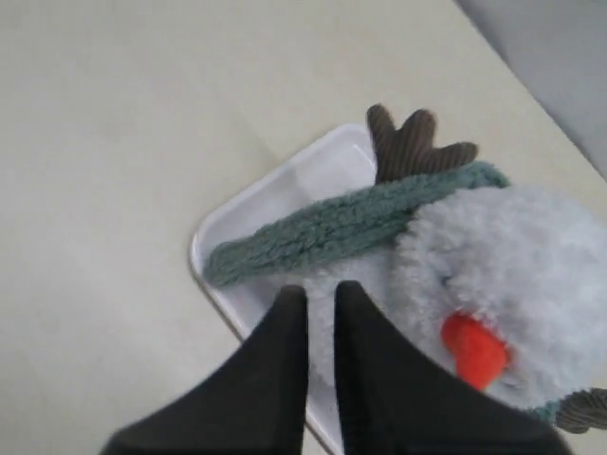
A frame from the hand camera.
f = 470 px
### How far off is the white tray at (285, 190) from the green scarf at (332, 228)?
12.7 cm

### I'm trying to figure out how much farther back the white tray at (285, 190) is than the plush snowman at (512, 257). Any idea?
17.5 cm

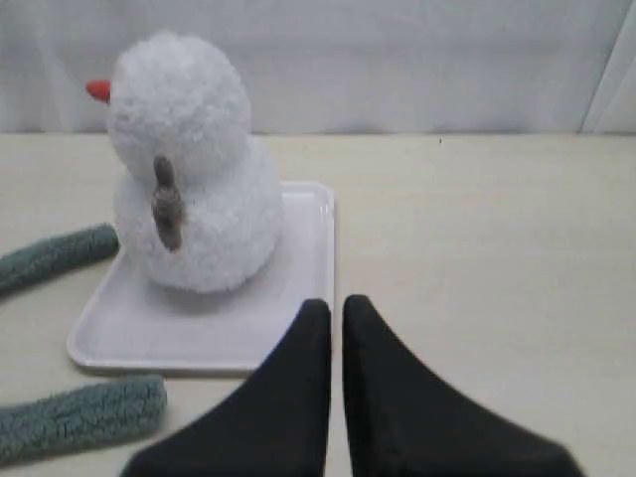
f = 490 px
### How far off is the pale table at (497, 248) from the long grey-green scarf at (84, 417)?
36.6 cm

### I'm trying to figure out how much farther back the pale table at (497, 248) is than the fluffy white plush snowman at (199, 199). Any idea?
12.9 cm

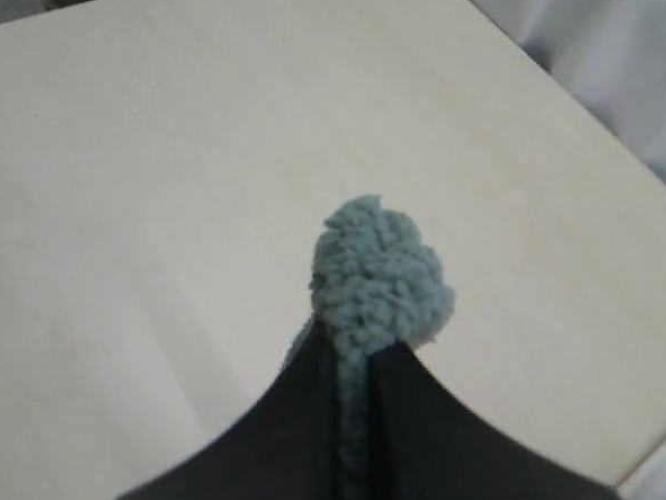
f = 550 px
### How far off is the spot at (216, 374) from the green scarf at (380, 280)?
29.2 cm

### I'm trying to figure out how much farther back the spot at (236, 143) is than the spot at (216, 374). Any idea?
9.9 cm

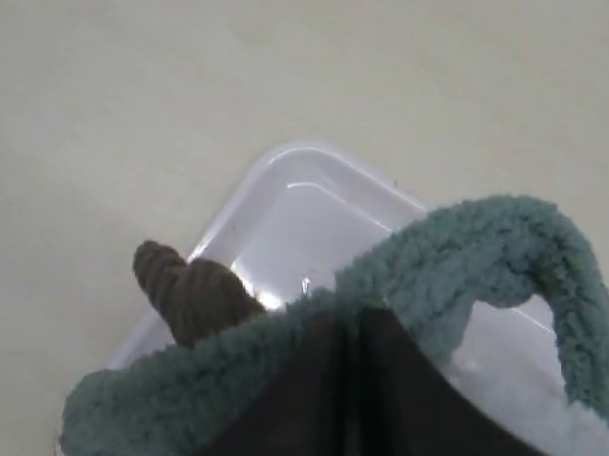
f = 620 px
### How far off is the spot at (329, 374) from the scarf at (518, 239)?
6.8 cm

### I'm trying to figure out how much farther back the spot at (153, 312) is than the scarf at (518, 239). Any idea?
14.7 cm

